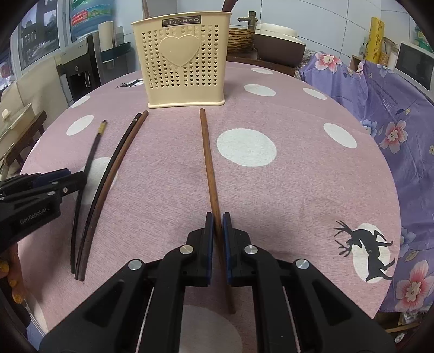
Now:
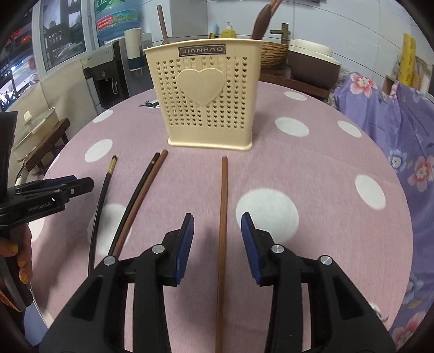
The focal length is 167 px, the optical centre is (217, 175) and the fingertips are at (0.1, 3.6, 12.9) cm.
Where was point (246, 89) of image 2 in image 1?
[218, 50]
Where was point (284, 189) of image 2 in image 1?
[258, 128]
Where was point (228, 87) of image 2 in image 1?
[202, 49]
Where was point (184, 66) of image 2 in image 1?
[165, 35]
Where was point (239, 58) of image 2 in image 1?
[212, 26]
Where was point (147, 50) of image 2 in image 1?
[135, 23]
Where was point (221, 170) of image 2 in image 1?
[199, 118]
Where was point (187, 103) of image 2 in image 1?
[167, 66]
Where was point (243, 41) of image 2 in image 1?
[216, 13]
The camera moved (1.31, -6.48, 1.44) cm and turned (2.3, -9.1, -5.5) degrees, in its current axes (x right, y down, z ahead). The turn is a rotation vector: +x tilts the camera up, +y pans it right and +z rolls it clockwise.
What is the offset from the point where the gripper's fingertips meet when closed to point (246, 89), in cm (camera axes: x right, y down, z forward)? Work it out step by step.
In image 1: (218, 50)
Lens distortion: too large to triangulate
Depth ~ 17.3 cm
Right of the camera ~ 3.4 cm
Down from the camera ~ -9.9 cm
Offset = (right, down, depth) - fingertips = (3.4, -9.9, 17.3) - (0.1, 3.6, 12.9) = (3.3, -13.5, 4.4) cm
Between the fingers? no
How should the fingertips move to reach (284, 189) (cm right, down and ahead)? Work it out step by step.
In image 1: (258, 128)
Lens distortion: small
Corrected for the turn = (258, 128) rotated by (-2.3, 9.1, 5.5) degrees = (291, 138)
Disparity in y = 138 - 189 = -51 px
Pixels from centre = 138 - 175 = -37 px
Depth = (focal length * move down - pixels from centre * move ahead) / disparity = (167 * (-6.48) - (-37) * 1.44) / (-51) = (-1082.16 - (-53.28)) / (-51) = -1028.88 / (-51) = 20.2 cm
Right of the camera ~ 8.6 cm
Down from the camera ~ 1.8 cm
Offset = (right, down, depth) - fingertips = (8.6, 1.8, 20.2) - (0.1, 3.6, 12.9) = (8.5, -1.8, 7.3) cm
Between the fingers? no
